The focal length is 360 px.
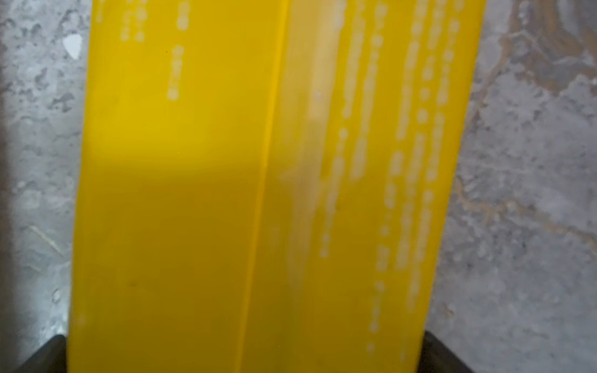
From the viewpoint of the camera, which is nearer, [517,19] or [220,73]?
[220,73]

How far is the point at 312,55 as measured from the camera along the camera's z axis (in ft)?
0.22

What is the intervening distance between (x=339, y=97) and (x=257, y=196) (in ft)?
0.08

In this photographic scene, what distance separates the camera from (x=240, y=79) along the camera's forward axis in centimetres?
6.6

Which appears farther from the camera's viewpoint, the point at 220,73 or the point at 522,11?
the point at 522,11

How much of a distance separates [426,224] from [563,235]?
54mm

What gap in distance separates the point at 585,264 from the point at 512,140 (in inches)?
1.43

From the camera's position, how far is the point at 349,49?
0.07 m

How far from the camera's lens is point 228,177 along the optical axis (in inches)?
2.69

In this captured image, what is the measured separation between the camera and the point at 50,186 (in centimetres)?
8.7

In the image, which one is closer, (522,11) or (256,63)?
(256,63)

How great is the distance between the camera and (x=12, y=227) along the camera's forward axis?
87 millimetres

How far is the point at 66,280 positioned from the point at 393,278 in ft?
0.27

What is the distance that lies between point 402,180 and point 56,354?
0.08m

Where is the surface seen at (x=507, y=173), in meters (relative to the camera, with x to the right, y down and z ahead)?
(0.052, -0.004, 0.104)

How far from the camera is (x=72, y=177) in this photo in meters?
0.09

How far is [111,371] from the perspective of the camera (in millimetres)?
73

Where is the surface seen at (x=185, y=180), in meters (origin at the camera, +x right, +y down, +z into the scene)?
(-0.022, -0.001, 0.068)

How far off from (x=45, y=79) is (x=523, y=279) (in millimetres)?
135

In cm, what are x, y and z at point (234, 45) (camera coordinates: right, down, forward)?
(-1.2, -2.5, 6.5)

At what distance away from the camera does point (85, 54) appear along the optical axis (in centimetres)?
8.3
